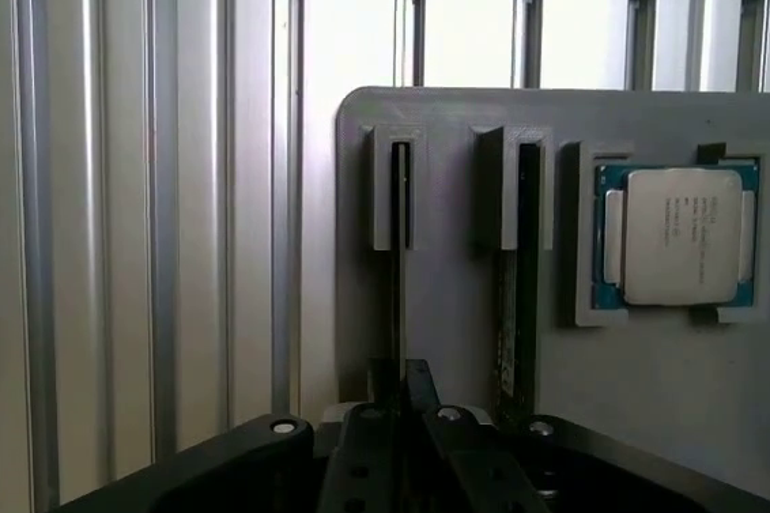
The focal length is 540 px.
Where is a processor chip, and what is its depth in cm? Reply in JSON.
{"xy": [675, 234], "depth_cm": 16.1}
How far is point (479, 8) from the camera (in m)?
0.176
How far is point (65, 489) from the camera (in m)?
0.174
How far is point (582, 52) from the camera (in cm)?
17.9
